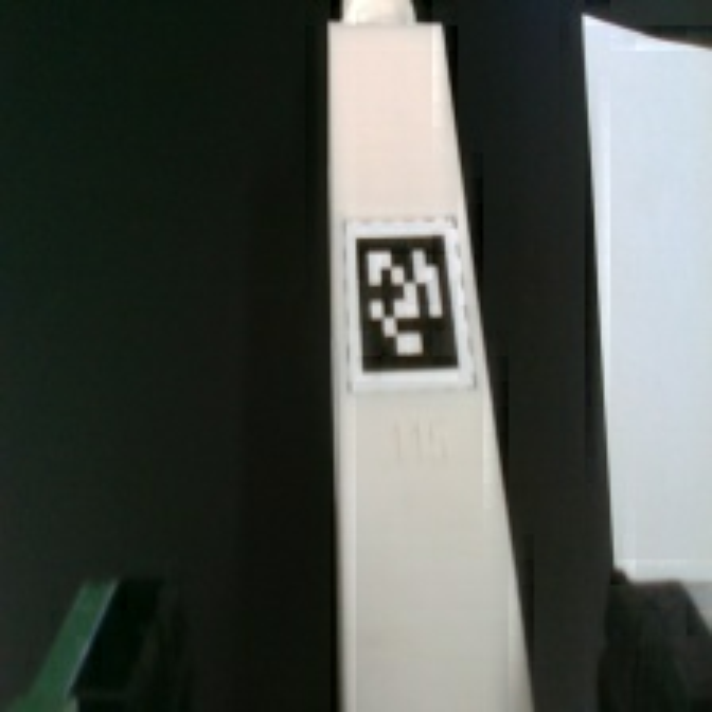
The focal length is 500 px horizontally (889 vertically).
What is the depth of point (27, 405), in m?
0.126
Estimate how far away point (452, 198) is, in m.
0.114
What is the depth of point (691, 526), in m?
0.125
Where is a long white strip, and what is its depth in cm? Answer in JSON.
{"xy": [430, 618], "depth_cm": 8.2}
